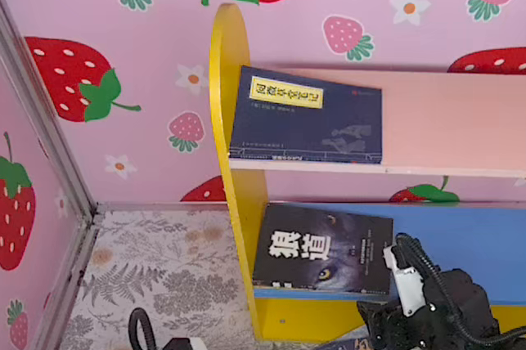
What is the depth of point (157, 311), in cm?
107.8
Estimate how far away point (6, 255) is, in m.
0.991
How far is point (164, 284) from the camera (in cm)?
111.7
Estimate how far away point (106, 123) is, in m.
1.124
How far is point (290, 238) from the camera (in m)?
0.954
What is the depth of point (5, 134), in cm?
99.8
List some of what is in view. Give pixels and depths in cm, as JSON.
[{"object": "black wolf cover book", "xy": [298, 249], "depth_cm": 94.1}]
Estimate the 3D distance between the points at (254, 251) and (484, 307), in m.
0.412
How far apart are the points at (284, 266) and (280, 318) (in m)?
0.161
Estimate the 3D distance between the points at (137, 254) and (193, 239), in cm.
11.2
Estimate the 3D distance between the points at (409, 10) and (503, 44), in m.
0.178
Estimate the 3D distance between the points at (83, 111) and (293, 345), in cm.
57.7
